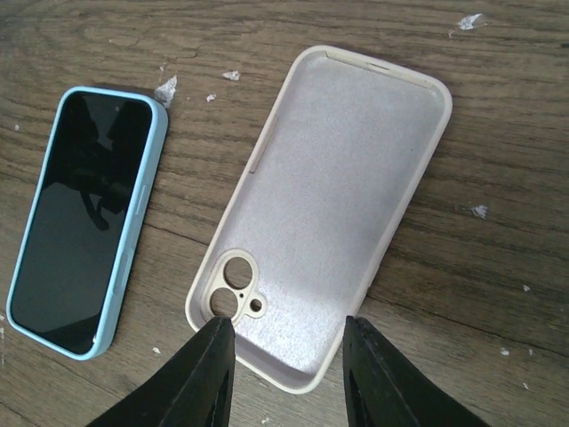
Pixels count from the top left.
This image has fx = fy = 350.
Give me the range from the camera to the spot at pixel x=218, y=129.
189 mm.
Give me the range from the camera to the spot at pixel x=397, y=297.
153 mm.
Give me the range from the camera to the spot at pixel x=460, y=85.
154 mm.
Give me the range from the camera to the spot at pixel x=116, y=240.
189 mm.
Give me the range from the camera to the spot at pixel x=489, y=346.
141 mm.
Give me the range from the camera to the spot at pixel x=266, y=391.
168 mm.
